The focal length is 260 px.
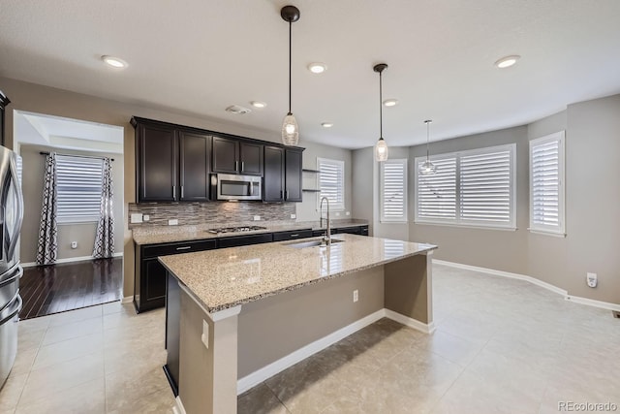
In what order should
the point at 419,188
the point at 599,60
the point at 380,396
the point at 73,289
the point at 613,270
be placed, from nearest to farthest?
the point at 380,396, the point at 599,60, the point at 613,270, the point at 73,289, the point at 419,188

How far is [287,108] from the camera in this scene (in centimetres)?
354

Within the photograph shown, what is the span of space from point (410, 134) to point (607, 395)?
402 cm

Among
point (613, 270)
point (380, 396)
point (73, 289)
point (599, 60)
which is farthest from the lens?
point (73, 289)

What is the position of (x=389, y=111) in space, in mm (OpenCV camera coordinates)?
(1110, -1318, 3678)

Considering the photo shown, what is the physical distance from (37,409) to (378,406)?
2219 mm

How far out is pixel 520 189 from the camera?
4.44 metres

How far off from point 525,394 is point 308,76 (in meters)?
3.12

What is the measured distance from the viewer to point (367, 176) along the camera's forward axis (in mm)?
5949

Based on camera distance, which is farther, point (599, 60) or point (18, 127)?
point (18, 127)

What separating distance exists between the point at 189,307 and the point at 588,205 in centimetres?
470

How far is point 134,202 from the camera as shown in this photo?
11.3 feet

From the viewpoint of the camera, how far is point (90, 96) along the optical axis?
3152 mm

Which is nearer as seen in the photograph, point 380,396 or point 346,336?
point 380,396

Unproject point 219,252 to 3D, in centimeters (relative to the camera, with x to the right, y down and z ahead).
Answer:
(-80, 40, 235)

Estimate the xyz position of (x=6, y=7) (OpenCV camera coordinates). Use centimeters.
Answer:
(-195, -128, 170)

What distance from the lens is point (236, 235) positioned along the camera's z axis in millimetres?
3723

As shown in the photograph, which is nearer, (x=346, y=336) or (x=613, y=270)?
(x=346, y=336)

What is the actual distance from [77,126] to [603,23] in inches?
254

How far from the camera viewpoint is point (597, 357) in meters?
2.28

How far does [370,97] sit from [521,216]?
343 cm

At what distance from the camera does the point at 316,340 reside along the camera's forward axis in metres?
2.37

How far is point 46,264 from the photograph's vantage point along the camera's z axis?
5.27 metres
